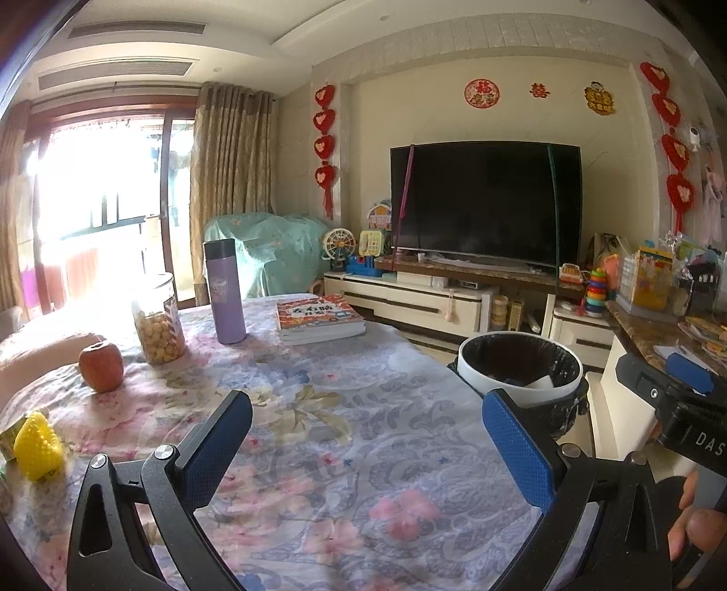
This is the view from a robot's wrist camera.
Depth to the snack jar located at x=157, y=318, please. 38 centimeters
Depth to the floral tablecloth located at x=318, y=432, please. 28 centimeters
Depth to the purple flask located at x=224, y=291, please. 46 centimeters
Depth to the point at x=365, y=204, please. 210 centimeters
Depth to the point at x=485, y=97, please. 132 centimeters
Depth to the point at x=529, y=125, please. 123 centimeters
